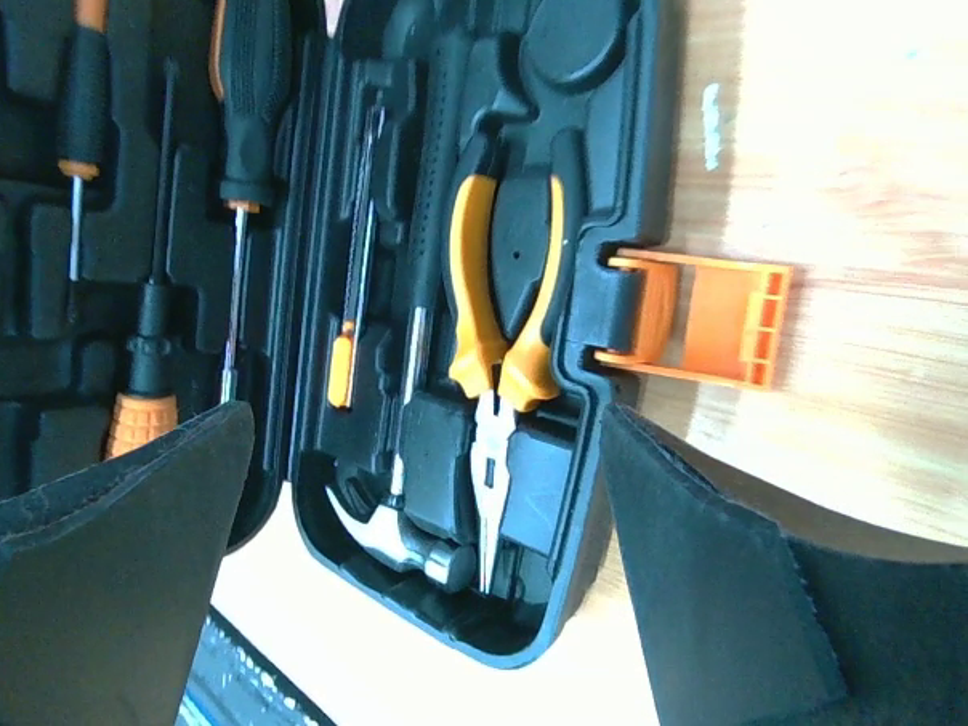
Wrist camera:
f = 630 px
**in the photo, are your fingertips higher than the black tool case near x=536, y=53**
No.

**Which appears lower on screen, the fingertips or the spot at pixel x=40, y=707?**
The spot at pixel x=40, y=707.

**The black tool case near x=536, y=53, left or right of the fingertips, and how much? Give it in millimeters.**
Right 35 millimeters.

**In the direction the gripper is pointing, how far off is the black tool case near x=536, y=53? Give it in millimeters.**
128 millimeters.

